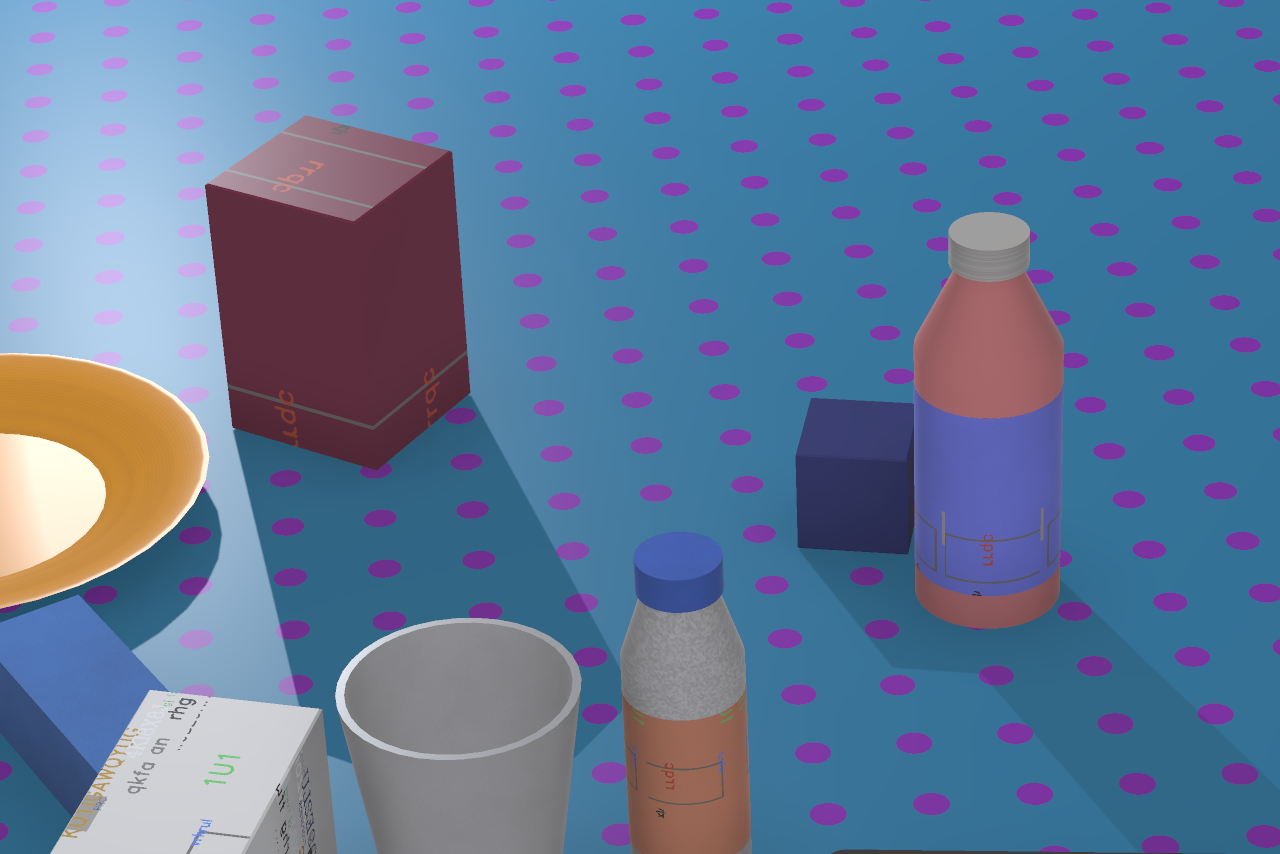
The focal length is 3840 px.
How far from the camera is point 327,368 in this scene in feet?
5.175

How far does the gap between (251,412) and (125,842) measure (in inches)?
15.08

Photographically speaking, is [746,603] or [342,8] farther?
[342,8]

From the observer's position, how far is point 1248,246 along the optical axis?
1.724 m

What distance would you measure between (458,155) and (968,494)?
0.469 m

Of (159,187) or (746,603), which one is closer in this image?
(746,603)

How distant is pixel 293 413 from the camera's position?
160.1cm

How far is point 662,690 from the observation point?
1.293 metres

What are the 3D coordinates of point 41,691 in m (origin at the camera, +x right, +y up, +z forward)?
(-0.218, -0.096, 1.396)

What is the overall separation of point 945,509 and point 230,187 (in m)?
0.328

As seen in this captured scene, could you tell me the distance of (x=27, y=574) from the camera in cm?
152.1

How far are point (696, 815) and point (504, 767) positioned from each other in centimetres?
8.3

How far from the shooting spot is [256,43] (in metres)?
1.950

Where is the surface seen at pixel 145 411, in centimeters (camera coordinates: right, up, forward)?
(-20.8, 0.7, 161.2)

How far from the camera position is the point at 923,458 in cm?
145.3

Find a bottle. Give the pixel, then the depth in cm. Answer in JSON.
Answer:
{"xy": [684, 704], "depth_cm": 129.4}

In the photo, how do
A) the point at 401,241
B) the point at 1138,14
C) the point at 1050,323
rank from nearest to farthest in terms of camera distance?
the point at 1050,323
the point at 401,241
the point at 1138,14

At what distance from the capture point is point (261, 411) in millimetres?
1610
